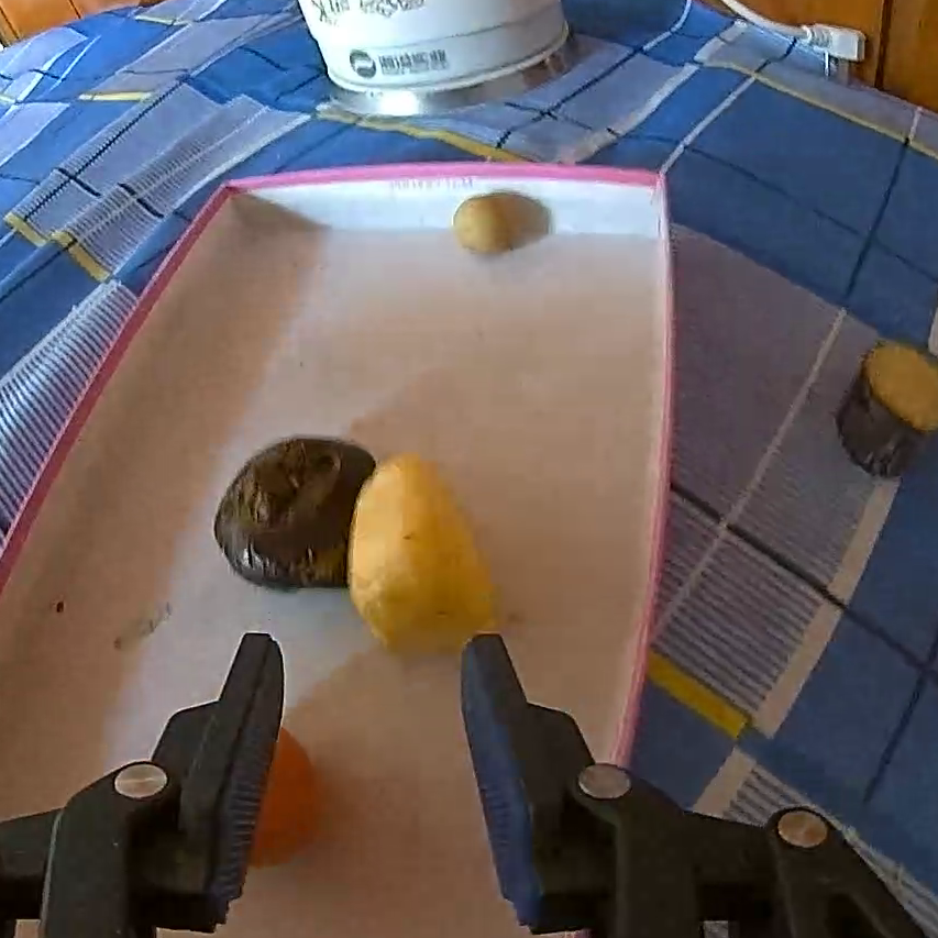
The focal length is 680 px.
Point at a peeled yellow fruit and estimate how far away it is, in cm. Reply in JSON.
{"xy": [418, 580], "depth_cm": 15.3}
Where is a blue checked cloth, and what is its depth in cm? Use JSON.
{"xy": [827, 605], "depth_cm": 15.3}
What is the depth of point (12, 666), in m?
0.196
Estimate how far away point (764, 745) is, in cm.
14.0
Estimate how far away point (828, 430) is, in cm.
17.8
